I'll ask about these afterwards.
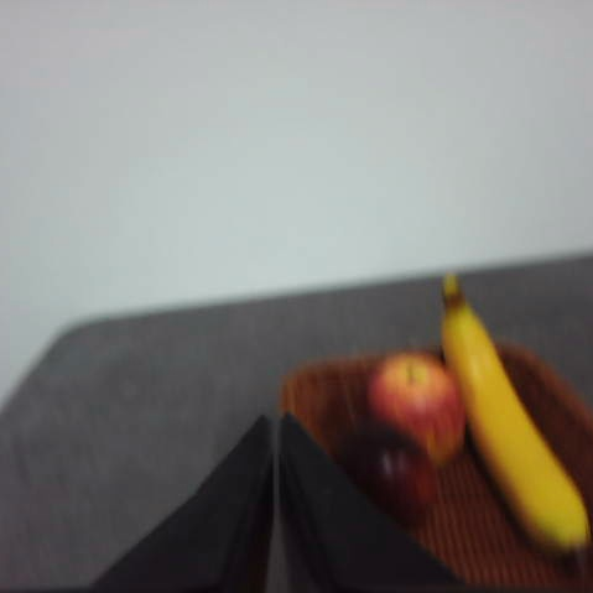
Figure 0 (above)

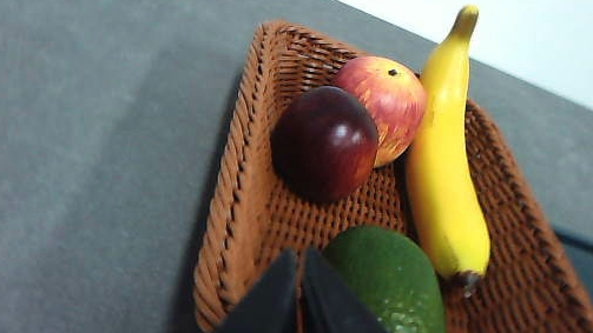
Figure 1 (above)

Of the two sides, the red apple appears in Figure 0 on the right.
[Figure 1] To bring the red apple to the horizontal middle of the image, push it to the left.
